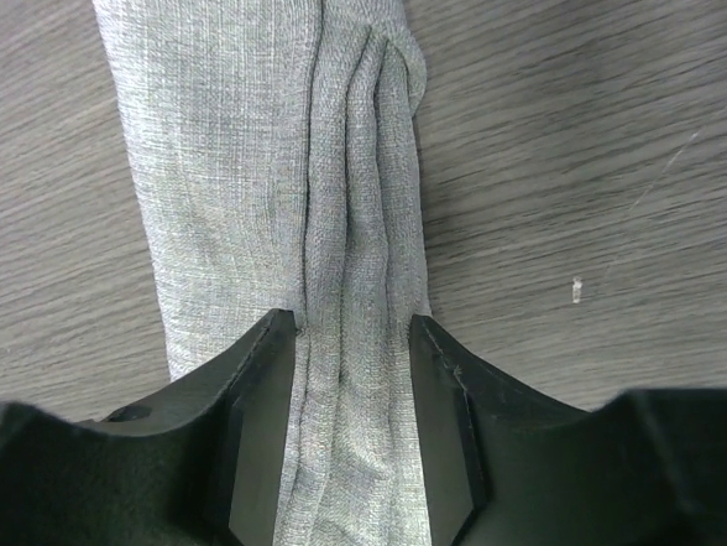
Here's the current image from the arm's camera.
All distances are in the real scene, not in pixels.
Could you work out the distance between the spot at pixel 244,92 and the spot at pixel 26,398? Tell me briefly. Approximately 17.4 cm.
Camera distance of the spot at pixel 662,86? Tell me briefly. Approximately 12.9 cm.
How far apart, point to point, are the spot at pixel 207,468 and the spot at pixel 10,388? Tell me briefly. Looks like 20.5 cm.
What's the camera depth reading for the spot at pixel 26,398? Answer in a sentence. I'd say 21.3 cm.
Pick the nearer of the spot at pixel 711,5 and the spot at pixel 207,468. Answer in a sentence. It looks like the spot at pixel 207,468 is nearer.
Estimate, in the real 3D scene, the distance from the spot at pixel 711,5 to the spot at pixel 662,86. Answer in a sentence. My estimate is 2.1 cm.
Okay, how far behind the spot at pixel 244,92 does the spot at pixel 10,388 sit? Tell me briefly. 7.2 cm farther.
